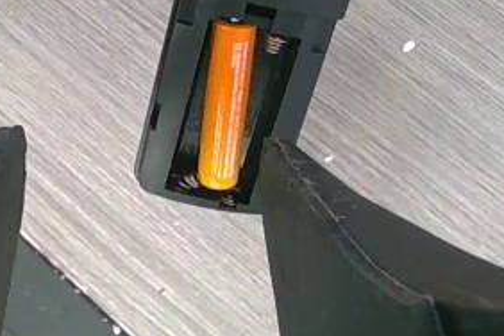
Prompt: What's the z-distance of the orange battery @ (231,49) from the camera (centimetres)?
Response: approximately 15.9cm

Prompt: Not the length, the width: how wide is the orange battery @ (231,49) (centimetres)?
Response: approximately 1.0cm

